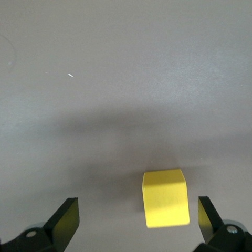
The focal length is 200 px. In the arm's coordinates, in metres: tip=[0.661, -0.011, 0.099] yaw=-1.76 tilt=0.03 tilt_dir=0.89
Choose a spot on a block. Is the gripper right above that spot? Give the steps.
Block: at (165, 198)
Spot straight below the gripper: (145, 163)
Error right in the picture ~ 0.025 m
Error up in the picture ~ -0.028 m
Picture right, in the arm's axes = (cos(yaw), sin(yaw)) = (cos(-1.76), sin(-1.76)) = (-0.188, -0.982)
Picture up, in the arm's axes = (-sin(yaw), cos(yaw)) = (0.982, -0.188)
Move = error right * picture right + error up * picture up = 0.025 * (-0.188, -0.982) + (-0.028) * (0.982, -0.188) = (-0.032, -0.019) m
Target = tip + move = (0.661, -0.011) + (-0.032, -0.019) = (0.629, -0.030) m
Length of the move = sqrt((-0.032)**2 + (-0.019)**2) = 0.037 m
Lined up (within 0.02 m)? 0.037 >= 0.02, so no
